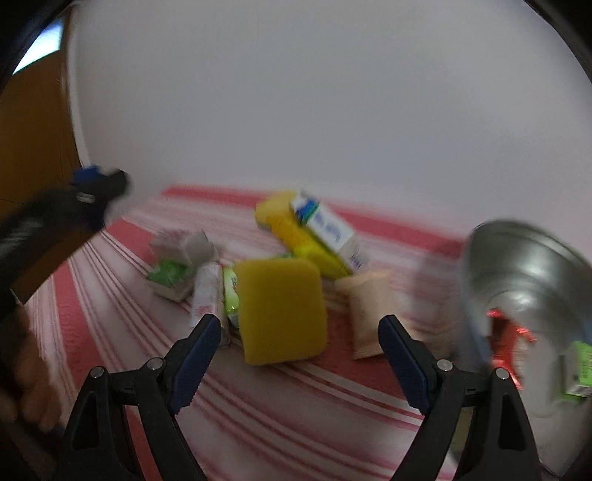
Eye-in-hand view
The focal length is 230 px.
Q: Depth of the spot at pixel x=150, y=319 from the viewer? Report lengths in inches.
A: 9.4 in.
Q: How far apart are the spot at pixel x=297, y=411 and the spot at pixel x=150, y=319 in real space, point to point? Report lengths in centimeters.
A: 21.0 cm.
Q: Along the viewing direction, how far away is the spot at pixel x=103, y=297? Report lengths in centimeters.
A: 27.3 cm.
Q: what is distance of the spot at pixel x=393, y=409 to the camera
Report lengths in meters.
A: 0.144 m.
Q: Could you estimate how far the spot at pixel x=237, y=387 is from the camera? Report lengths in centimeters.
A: 17.4 cm.
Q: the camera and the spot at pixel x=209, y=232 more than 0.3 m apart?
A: Yes.
